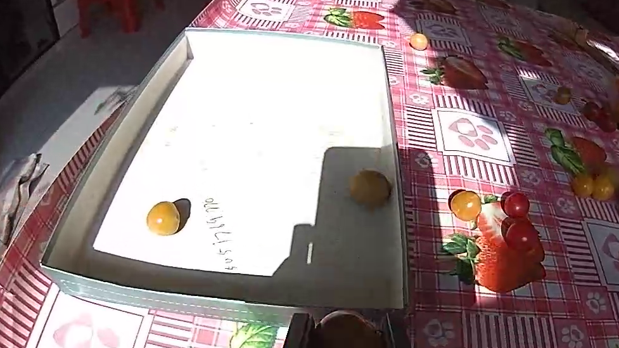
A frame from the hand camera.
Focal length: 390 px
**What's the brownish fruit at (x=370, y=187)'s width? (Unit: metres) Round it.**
0.03 metres.

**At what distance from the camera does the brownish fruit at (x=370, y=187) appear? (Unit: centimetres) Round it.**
25 centimetres.

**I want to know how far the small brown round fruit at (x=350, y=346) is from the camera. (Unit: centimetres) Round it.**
11 centimetres.

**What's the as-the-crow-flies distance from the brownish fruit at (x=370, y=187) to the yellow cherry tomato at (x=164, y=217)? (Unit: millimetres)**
132 millimetres.

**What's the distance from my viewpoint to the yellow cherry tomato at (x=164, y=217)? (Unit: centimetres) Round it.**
22 centimetres.

